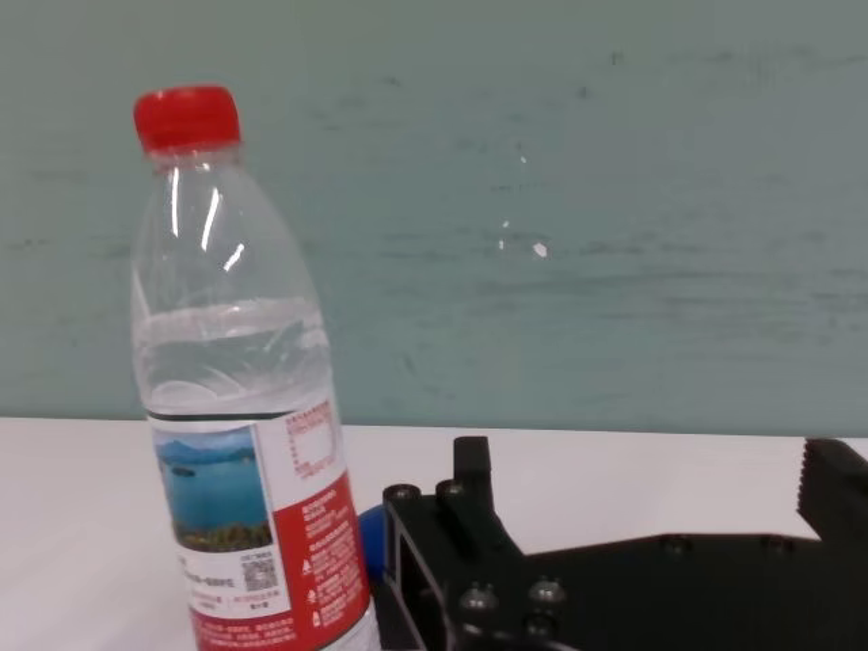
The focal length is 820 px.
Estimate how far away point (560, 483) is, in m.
0.479
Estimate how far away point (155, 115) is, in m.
0.258
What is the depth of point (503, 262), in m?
0.542
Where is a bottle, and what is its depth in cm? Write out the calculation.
Location: (231, 345)
Opposite edges: (140, 391), (328, 359)
Span in pixels = √((328 - 140)² + (391 - 359)²) = 191 px
Actual span ≈ 6.2 cm
Depth = focal length · actual span / span in pixels = 820 · 6.2 / 191 = 26.6 cm
